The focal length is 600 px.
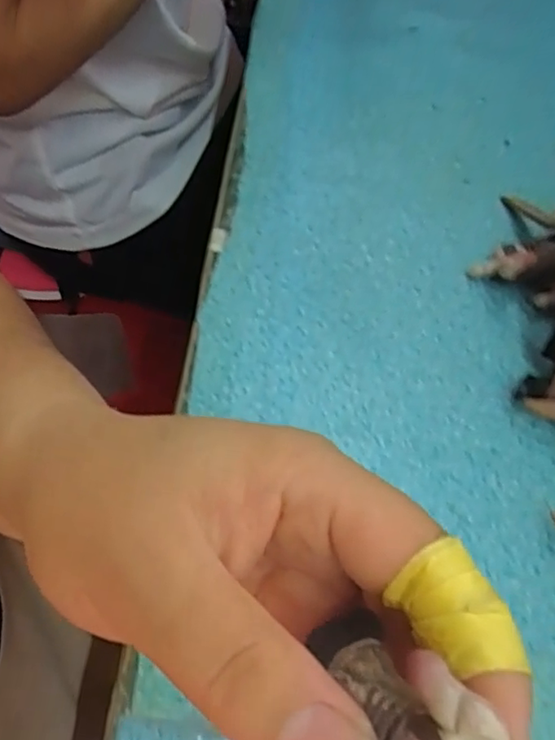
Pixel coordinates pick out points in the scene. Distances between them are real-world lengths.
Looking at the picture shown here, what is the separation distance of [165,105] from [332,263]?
26.9cm

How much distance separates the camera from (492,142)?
1.304 ft

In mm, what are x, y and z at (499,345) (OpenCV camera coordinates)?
(109, -10, 317)

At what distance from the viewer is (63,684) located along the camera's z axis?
308mm

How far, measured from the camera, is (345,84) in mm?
409

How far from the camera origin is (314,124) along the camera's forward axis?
384 mm

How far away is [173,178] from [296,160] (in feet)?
0.60

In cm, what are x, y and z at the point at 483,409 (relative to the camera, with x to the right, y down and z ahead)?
(9.6, 2.0, 29.5)

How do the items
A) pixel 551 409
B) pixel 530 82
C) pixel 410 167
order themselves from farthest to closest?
pixel 530 82 → pixel 410 167 → pixel 551 409

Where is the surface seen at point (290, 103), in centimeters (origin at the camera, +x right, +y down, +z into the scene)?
(0.5, -16.3, 39.5)

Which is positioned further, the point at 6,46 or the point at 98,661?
the point at 98,661

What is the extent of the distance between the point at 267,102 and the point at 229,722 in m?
0.37

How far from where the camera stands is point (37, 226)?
0.52 m

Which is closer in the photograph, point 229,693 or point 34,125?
point 229,693

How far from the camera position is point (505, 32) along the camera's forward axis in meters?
0.45

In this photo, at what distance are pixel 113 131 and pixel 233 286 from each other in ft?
0.77

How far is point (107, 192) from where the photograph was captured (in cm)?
48.6

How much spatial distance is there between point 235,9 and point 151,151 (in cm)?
49.6

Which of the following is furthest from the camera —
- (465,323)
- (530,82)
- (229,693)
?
(530,82)

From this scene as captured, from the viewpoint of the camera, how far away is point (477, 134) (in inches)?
15.76

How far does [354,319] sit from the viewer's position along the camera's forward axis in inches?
12.31

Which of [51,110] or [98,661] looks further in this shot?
[51,110]

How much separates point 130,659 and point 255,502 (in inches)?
5.02
